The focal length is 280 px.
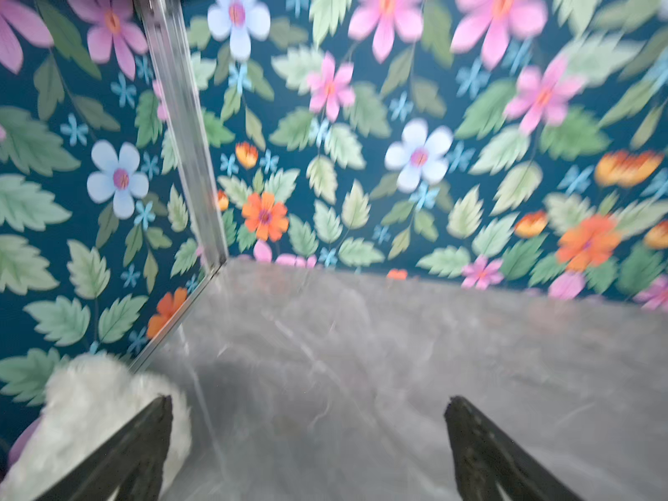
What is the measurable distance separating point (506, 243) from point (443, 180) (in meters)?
0.137

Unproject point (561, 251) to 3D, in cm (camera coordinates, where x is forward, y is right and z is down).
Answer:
(44.3, 33.6, 0.1)

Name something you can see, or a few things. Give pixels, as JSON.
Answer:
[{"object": "white plush toy", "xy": [100, 403]}]

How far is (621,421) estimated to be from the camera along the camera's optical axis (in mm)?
298

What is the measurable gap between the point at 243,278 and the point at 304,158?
21.4 cm

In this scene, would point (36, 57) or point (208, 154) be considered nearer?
point (36, 57)

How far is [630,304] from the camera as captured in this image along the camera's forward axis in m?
0.449

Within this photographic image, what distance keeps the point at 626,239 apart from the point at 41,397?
2.446 ft

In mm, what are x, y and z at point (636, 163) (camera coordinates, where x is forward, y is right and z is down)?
(379, 375, -101)

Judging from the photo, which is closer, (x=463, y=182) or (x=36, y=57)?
(x=36, y=57)

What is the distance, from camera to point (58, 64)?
10.31 inches

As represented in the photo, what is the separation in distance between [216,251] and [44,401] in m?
0.313

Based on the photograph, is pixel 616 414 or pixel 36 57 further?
pixel 616 414

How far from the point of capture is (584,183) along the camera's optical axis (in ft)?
1.309

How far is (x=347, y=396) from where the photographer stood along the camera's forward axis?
0.999 feet

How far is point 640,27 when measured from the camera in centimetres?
32.2

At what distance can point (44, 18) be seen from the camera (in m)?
0.246

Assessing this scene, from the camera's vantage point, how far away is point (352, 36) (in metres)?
0.363
